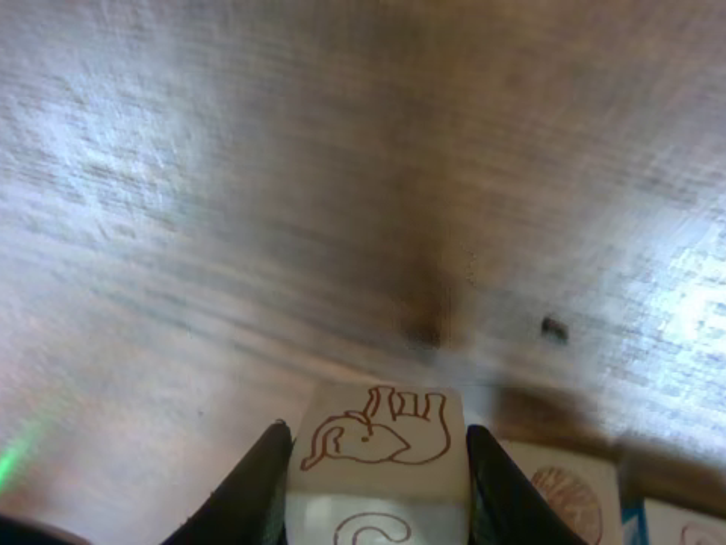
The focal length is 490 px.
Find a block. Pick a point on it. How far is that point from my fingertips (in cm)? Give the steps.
Where the fingertips would meet: pixel (374, 451), depth ≈ 9.5 cm
Block: pixel (377, 482), depth ≈ 7.5 cm
Ahead = object depth − fingertip depth = 7.5 − 9.5 = -2.0 cm
Right of the fingertips ≈ 0.1 cm
Down from the fingertips ≈ -0.2 cm
Total distance = √(ahead² + right² + down²) = √((-2.0)² + 0.1² + (-0.2)²) = 2.0 cm
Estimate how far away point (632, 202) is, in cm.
7.6
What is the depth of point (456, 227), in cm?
8.7
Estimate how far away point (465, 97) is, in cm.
7.2
